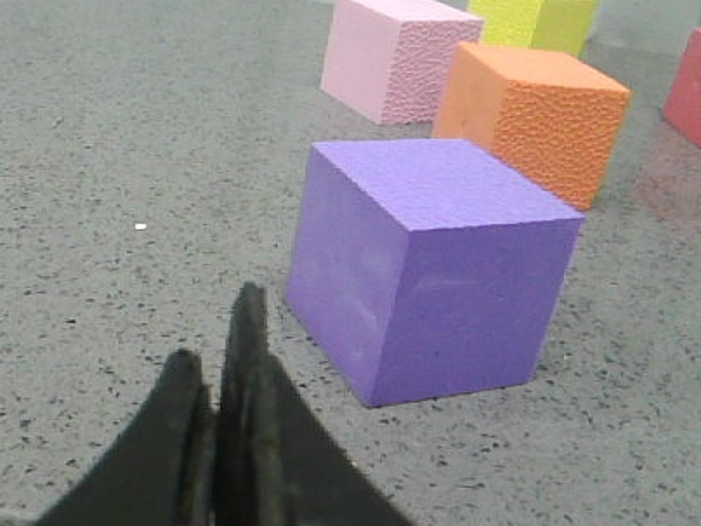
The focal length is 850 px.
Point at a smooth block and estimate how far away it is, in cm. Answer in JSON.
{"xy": [432, 252], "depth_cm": 23.0}
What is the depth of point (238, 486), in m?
0.10
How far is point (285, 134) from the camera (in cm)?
44.9
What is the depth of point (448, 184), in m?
0.26
